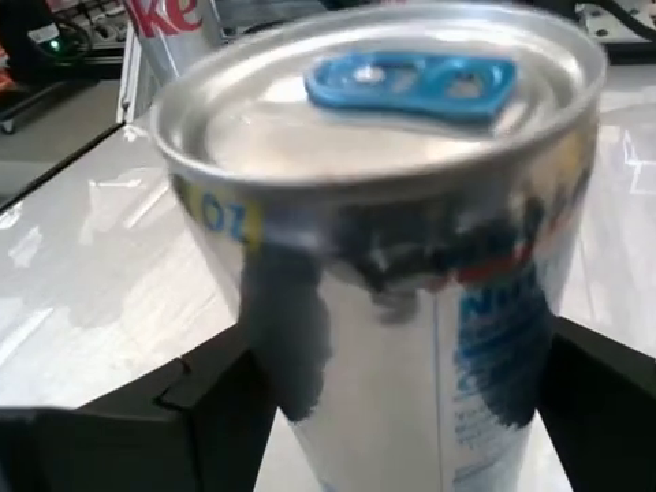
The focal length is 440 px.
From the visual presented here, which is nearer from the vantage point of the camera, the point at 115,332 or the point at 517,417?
the point at 517,417

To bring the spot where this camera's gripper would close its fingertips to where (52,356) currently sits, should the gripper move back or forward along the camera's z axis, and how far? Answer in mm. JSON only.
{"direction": "forward", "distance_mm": 115}

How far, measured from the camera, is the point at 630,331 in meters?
0.17

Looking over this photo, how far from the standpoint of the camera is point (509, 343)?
6.9 centimetres

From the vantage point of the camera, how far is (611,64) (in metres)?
0.36

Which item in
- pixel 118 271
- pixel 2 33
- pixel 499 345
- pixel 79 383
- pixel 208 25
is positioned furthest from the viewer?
pixel 2 33

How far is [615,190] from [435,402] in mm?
233

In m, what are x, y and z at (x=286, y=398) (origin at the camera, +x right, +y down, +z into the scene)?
(-0.008, 0.029, 0.084)

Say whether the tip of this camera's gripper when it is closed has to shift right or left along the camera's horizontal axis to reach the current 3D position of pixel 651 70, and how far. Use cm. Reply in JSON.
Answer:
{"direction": "right", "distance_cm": 25.0}

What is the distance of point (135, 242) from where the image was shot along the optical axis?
28.6cm

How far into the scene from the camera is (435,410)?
0.07m

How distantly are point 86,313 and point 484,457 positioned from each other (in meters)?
0.22

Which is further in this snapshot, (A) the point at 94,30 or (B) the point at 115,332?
(A) the point at 94,30

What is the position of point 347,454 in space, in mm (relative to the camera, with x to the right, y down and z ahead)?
(4, 41, 85)

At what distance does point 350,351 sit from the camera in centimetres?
6.6

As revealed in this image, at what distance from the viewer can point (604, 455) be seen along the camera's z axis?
0.229ft

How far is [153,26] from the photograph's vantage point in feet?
1.15

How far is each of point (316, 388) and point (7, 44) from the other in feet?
2.15

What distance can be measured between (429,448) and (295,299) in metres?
0.04

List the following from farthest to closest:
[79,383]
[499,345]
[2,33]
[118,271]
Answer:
[2,33] → [118,271] → [79,383] → [499,345]

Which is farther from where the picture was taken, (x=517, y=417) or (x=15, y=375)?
(x=15, y=375)

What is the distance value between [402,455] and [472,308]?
1.44 inches

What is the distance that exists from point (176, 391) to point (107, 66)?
56.2 centimetres

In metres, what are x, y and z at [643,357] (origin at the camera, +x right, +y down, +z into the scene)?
(0.055, 0.019, 0.072)

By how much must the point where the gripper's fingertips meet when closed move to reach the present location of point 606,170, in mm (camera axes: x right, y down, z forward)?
(152, -66, 151)

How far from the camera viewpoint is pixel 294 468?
15.7 cm

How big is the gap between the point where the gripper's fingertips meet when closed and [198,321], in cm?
14.3
